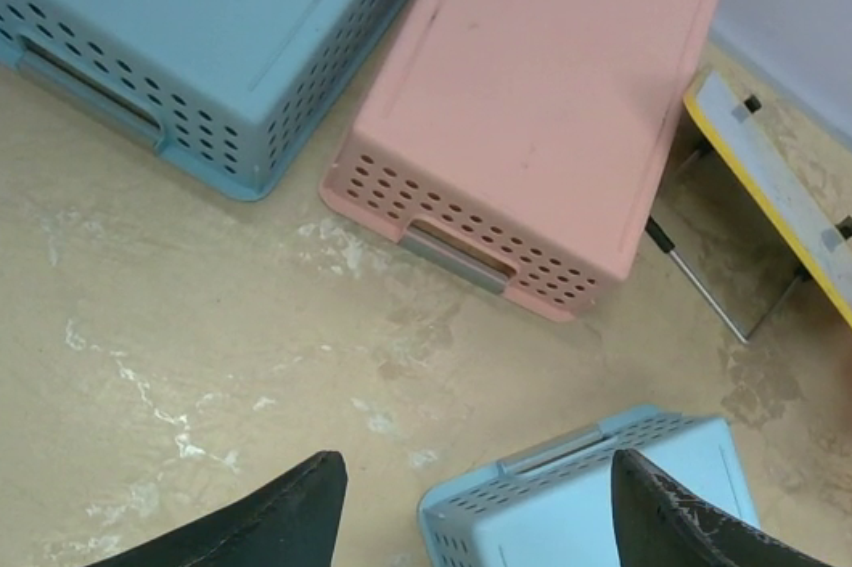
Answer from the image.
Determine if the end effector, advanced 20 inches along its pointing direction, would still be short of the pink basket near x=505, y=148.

No

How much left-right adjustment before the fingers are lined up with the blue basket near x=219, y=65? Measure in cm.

left: 14.1

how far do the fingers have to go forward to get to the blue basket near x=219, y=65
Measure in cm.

24.7

